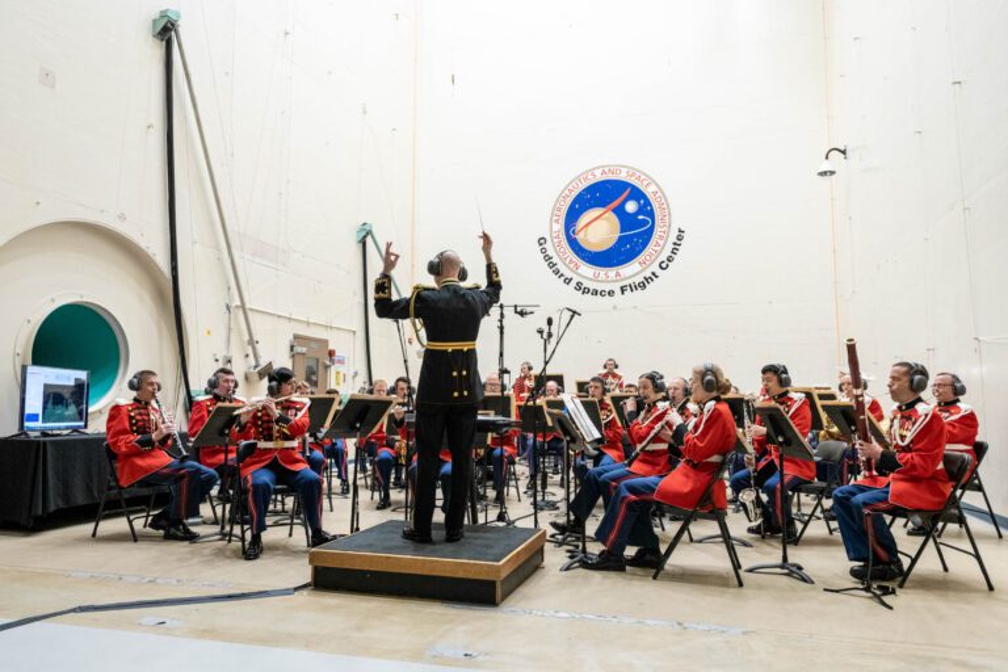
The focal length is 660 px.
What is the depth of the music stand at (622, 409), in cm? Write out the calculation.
Edges: (616, 393), (628, 426)
Actual size: about 34.4 cm
Size in the image = sqrt((628 - 616)^2 + (426 - 393)^2) = 35 px
Depth = focal length * actual size / size in the image = 660 * 34.4 / 35 = 648.7 cm
